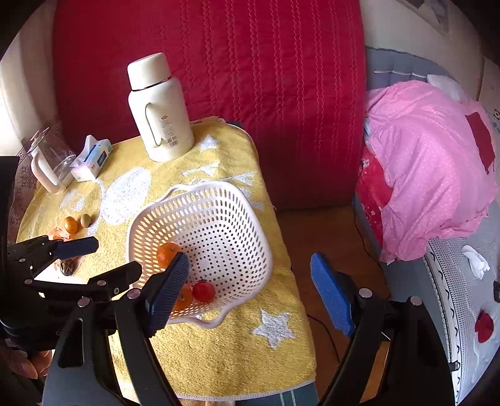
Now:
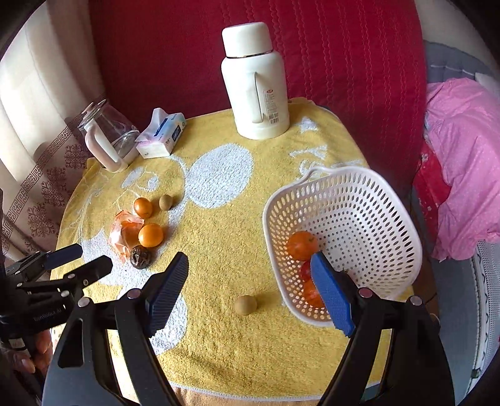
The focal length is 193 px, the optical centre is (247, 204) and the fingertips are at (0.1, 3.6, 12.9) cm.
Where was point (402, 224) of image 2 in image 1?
[257, 233]
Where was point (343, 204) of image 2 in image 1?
[214, 217]
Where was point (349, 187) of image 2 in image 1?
[214, 201]
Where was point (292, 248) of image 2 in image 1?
[158, 257]
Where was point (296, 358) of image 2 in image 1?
[170, 356]
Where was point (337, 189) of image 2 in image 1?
[201, 203]
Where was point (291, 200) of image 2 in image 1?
[158, 216]
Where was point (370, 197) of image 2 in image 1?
[235, 209]
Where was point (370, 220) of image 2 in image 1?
[238, 232]
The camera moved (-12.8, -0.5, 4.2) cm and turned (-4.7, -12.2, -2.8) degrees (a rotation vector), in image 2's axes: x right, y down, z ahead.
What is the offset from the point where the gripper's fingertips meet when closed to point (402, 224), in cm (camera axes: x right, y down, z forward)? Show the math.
In image 1: (257, 233)
Lens distortion: too large to triangulate
Estimated depth ≈ 17.3 cm
Right of the camera ≈ 18.4 cm
Down from the camera ≈ 2.3 cm
From the fingertips = (right, down, depth) - fingertips = (18.4, 2.3, 17.3) - (0.1, 3.6, 12.9) = (18.3, -1.3, 4.4) cm
Would the fingertips close on that exact spot? no
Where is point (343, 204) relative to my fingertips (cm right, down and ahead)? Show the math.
In image 1: (214, 217)
Lens distortion: too large to triangulate
Estimated depth ≈ 25.5 cm
Right of the camera ≈ 13.9 cm
Down from the camera ≈ -0.1 cm
From the fingertips = (right, down, depth) - fingertips = (13.9, -0.1, 25.5) - (0.1, 3.6, 12.9) = (13.8, -3.7, 12.6) cm
Would the fingertips close on that exact spot? no
